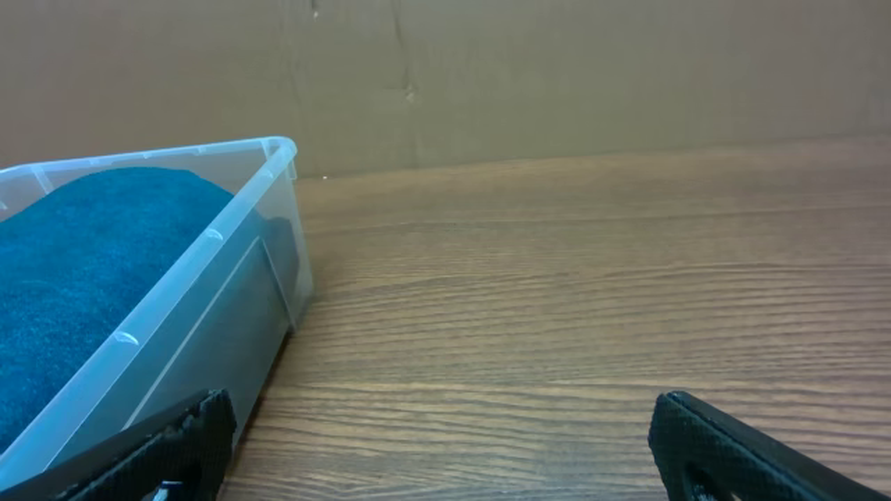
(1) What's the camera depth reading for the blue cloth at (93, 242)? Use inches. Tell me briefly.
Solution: Somewhere near 10.4 inches.
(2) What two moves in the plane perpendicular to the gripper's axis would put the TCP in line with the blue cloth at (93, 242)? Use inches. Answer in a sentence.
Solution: The gripper should go 8.1 inches left and 1.4 inches down.
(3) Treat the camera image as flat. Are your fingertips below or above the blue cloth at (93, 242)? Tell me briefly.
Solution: The fingertips appear below the blue cloth at (93, 242) in the camera image.
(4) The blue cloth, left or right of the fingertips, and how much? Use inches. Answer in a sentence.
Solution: That's 8.1 inches left.
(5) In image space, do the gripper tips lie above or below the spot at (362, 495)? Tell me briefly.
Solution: In the photo, the gripper tips are above the spot at (362, 495).
